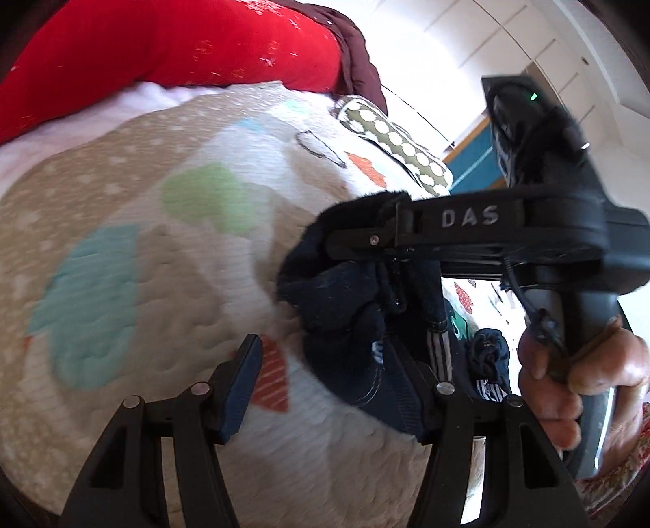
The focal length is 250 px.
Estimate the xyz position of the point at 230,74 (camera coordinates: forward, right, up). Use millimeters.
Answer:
(320, -167, 357)

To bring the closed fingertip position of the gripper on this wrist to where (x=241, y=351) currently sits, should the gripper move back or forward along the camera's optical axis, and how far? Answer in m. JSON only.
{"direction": "back", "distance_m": 0.031}

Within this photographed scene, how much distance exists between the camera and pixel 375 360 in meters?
0.13

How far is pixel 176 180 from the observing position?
169 millimetres

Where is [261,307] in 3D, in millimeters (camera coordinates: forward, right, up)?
(156, -39, -22)

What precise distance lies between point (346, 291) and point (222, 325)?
72 millimetres

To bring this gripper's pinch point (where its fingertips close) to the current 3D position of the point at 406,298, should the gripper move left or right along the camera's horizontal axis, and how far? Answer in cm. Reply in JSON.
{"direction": "right", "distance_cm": 4.7}

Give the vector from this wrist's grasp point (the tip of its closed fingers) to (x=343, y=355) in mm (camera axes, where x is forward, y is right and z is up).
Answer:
(4, 12, -11)

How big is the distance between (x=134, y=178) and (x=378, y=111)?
0.66 meters

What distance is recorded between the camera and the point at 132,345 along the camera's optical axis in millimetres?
90

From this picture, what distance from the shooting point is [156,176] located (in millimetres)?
157

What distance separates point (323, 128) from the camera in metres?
0.47

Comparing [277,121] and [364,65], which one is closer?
[277,121]

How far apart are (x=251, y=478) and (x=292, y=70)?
0.69 metres

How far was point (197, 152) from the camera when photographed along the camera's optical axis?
20.2cm

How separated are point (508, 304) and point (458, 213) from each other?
0.62 metres

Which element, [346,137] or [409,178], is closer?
[346,137]

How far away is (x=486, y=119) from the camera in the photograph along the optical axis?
6.383ft

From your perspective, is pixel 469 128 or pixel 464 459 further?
pixel 469 128

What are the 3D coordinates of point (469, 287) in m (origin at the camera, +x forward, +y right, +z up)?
(0.425, 0.284, -0.027)

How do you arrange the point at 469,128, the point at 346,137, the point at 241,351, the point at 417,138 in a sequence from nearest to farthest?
the point at 241,351
the point at 346,137
the point at 417,138
the point at 469,128

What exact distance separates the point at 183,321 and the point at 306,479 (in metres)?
0.11

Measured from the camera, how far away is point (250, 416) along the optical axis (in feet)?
0.36

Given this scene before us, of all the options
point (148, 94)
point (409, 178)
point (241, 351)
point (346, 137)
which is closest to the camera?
point (241, 351)

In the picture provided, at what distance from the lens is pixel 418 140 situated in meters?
1.84

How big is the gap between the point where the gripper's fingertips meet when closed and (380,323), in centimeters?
3.2

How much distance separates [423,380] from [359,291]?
6.2 cm
